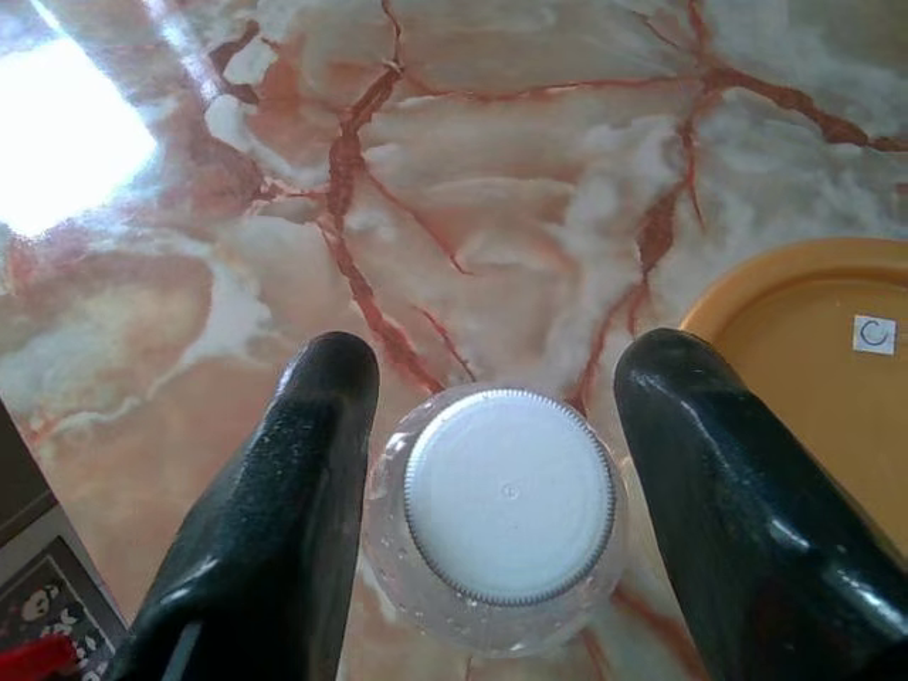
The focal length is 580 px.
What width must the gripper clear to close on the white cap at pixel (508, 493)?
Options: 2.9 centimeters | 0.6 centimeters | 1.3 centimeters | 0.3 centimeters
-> 2.9 centimeters
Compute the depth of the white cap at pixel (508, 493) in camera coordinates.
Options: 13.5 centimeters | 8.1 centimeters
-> 8.1 centimeters
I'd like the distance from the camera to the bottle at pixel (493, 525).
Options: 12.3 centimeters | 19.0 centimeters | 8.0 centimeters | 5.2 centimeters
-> 8.0 centimeters
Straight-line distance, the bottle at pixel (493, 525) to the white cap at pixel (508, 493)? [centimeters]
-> 0.5 centimeters.
